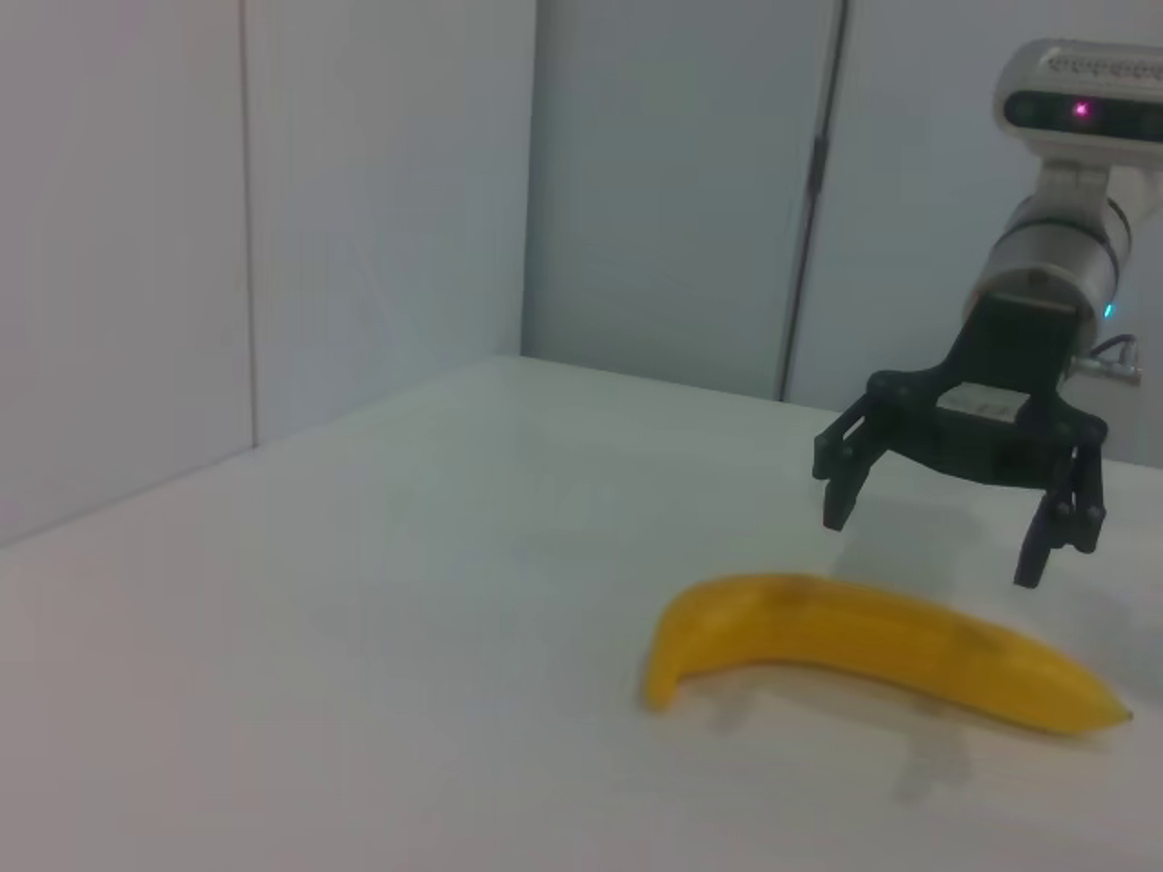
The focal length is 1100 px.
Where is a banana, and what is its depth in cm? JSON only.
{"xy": [873, 647], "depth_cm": 46.7}
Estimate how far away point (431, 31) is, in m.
0.786
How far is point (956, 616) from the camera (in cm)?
47.0
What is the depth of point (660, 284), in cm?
95.2
